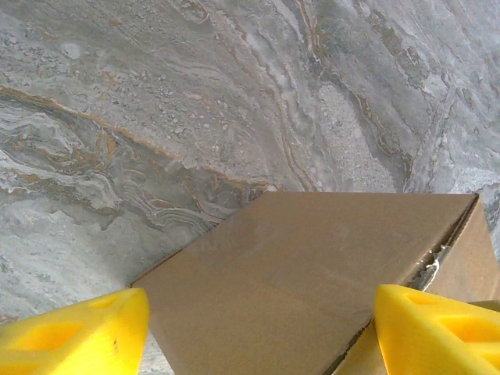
Distance from the fingertips to the express box near x=297, y=266: 0.042 m.
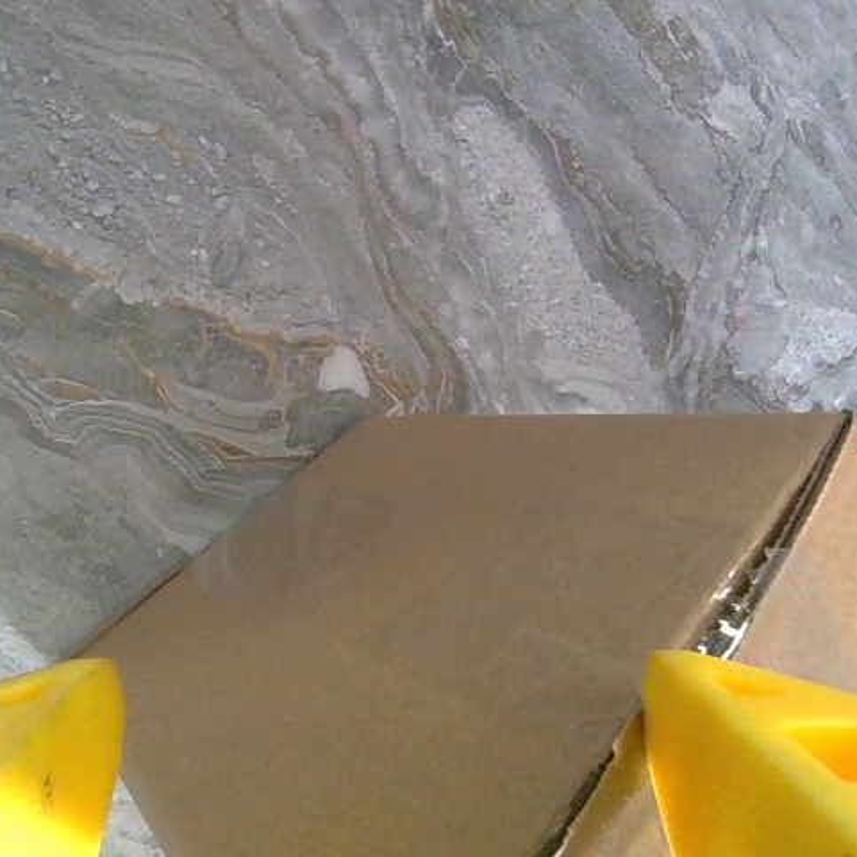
Distance from the fingertips to the express box near x=463, y=624: 0.034 m.
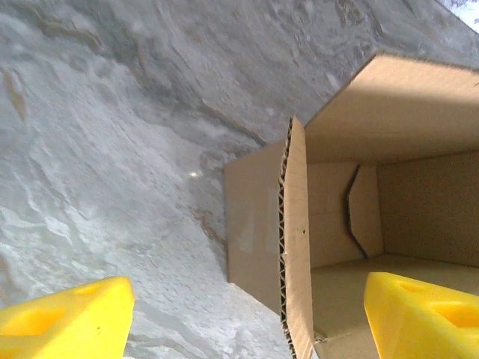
Distance from the fingertips to the box near x=419, y=194: 0.337 m.
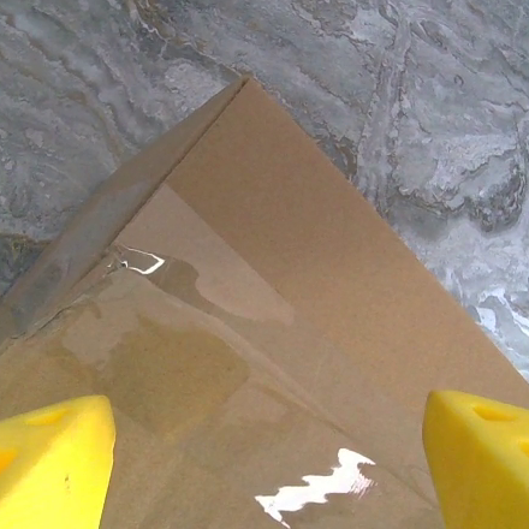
Distance from the fingertips to the express box near x=266, y=313: 0.037 m.
